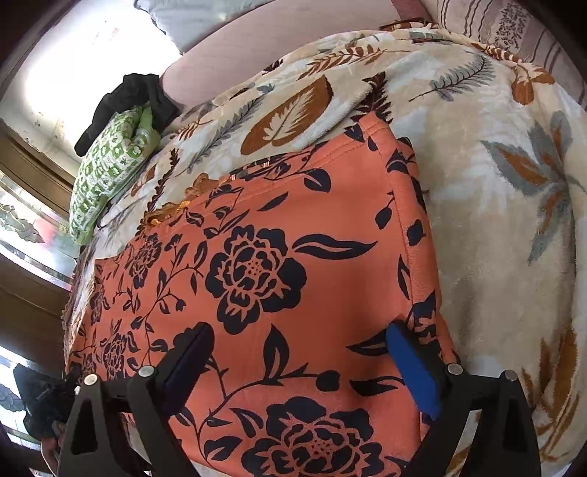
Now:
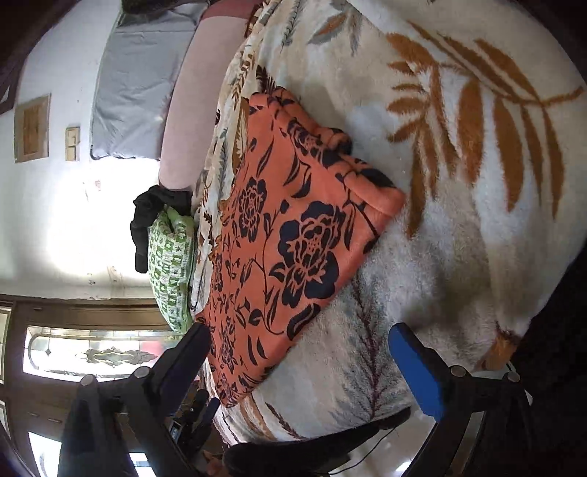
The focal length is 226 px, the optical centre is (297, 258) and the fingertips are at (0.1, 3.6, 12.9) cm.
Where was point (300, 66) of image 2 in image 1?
[455, 154]
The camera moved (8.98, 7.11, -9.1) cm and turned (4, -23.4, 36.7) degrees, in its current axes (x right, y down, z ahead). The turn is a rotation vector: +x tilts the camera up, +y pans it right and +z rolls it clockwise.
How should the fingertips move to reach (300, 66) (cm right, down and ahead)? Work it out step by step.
Match in image 1: (455, 154)
Lens distortion: too large to triangulate
Depth by eye ≈ 19.0 cm
Right of the camera ≈ 0.3 cm
Down from the camera ≈ -22.2 cm
From the fingertips = (right, down, depth) - fingertips = (0.3, -22.2, 19.0) - (0.1, 3.6, 12.9) = (0.2, -25.8, 6.1) cm
Between the fingers? no
